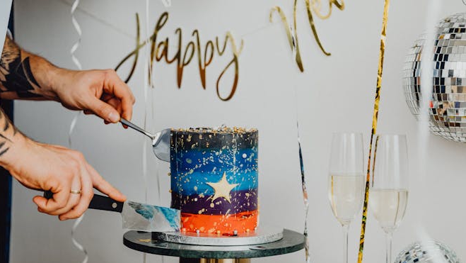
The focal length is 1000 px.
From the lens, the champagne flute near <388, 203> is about 134.3cm away.
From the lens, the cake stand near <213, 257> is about 138.0cm away.
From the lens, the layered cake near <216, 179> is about 143.4cm away.
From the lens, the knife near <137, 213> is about 143.5cm away.
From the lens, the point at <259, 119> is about 175.7cm away.
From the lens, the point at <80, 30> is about 193.3cm away.
